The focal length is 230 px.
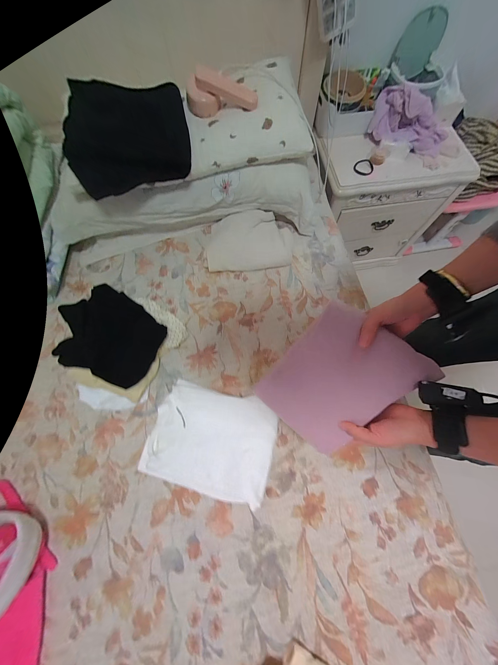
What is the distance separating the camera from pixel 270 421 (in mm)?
513

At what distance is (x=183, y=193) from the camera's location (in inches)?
23.36

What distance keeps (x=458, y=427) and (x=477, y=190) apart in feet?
3.944

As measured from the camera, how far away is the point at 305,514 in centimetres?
47.7

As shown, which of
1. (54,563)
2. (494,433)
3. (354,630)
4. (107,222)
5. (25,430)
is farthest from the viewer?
(107,222)

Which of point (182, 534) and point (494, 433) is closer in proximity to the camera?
point (494, 433)

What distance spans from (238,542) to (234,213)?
2.620ft

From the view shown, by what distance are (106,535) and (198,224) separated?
0.801m

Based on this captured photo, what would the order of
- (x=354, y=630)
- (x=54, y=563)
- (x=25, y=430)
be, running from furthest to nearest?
1. (x=25, y=430)
2. (x=54, y=563)
3. (x=354, y=630)

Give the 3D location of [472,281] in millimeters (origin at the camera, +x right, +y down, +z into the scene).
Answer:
(323, -74, 330)

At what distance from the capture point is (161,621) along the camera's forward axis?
0.430 m

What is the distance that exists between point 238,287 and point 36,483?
658 millimetres

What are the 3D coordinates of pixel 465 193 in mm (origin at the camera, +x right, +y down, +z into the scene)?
(924, -594, 978)

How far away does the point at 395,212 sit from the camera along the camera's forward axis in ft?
2.993

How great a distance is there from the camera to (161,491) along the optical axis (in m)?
0.496

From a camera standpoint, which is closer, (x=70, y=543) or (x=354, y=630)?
(x=354, y=630)

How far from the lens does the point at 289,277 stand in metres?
0.669

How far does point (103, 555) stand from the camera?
464 millimetres

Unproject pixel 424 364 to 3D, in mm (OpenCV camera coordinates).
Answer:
(283, 52, 370)

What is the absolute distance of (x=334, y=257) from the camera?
684mm

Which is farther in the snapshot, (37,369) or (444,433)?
(37,369)

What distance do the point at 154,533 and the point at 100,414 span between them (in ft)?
0.931

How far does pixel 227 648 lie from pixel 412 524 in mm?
415
